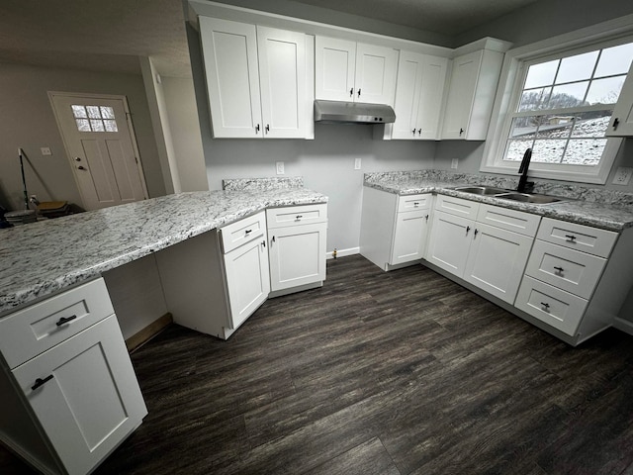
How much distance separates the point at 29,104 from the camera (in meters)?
3.65

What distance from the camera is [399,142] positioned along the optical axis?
289 centimetres

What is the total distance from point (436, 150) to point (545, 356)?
244cm

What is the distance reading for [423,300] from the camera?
7.28 ft

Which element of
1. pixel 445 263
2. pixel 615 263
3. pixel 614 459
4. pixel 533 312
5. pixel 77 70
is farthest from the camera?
pixel 77 70

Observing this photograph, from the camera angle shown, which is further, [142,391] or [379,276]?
[379,276]

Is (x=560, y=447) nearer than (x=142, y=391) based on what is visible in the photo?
Yes

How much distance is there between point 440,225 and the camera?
2.50 metres

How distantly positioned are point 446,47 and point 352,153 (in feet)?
4.80

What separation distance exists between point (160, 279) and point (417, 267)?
8.45 ft

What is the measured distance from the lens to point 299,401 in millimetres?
1336

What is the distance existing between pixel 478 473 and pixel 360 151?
264cm

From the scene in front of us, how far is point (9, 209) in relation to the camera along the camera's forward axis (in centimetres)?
388

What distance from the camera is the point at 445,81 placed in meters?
2.53

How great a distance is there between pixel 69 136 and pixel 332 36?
4.61 metres

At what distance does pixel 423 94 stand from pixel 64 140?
5425 mm

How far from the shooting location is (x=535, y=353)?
1651 millimetres

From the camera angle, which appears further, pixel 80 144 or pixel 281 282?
pixel 80 144

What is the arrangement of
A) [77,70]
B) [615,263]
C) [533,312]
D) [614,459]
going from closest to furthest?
[614,459] < [615,263] < [533,312] < [77,70]

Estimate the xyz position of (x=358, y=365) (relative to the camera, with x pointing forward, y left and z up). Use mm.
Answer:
(1561, -274, -834)

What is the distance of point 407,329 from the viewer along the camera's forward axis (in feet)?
6.16

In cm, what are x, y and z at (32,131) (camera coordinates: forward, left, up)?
(374, 444, 166)

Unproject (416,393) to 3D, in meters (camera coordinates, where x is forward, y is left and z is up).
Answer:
(1.38, -0.58, -0.90)
